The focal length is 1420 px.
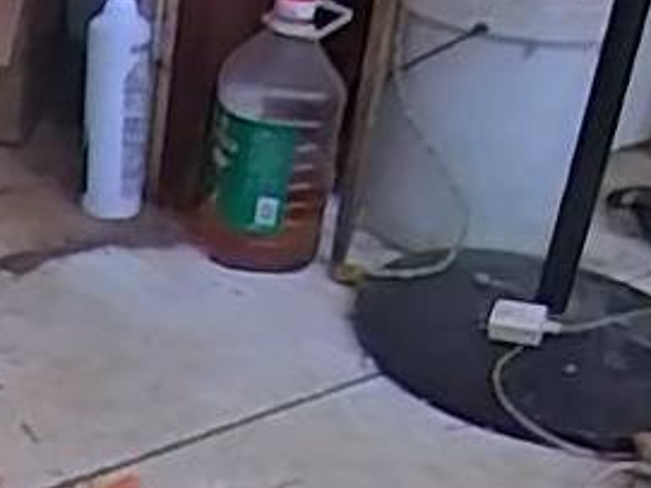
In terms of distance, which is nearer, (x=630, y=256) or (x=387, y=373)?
(x=387, y=373)

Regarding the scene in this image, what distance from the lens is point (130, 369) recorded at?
150.8 cm

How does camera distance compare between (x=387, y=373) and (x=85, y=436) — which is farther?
(x=387, y=373)

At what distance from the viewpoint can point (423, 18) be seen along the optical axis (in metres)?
1.81

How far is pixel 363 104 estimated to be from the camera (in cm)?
187.0

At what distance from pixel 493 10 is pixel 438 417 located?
545 mm

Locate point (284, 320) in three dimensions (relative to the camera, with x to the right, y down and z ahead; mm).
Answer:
(-50, 95, 1741)

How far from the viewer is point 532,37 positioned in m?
1.82

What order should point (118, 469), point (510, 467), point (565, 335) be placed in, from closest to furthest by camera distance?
point (118, 469) → point (510, 467) → point (565, 335)

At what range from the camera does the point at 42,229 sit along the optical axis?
1.95m

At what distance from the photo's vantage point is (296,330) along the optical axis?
1.72m

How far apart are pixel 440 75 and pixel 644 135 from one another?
0.87 m

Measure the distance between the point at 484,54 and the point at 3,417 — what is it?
0.78 meters

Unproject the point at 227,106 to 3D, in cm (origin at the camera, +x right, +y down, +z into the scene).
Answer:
(-12.7, -17.6, 182.0)

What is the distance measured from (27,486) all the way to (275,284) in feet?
1.80

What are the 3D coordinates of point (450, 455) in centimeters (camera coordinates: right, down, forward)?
(13.0, 22.2, 149.6)

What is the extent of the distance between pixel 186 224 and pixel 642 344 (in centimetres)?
60.0

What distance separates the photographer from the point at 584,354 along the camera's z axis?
1.67 metres

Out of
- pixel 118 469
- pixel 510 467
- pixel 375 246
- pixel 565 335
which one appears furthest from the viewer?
pixel 375 246

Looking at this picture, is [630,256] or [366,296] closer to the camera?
[366,296]

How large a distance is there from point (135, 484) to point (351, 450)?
248 mm

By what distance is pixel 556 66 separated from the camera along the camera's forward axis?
1851 mm

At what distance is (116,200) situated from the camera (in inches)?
76.57
